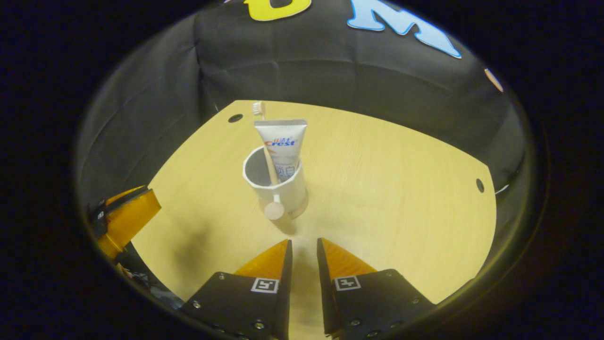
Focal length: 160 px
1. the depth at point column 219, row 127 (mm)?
Depth: 471 mm.
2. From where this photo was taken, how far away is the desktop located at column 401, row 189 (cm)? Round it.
That's 26 cm.
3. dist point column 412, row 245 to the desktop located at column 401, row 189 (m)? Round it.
They're about 0.13 m apart.
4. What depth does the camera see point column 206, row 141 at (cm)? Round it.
Somewhere near 43 cm.
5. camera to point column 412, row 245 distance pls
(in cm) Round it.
Depth: 19 cm.
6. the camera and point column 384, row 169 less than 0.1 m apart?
No
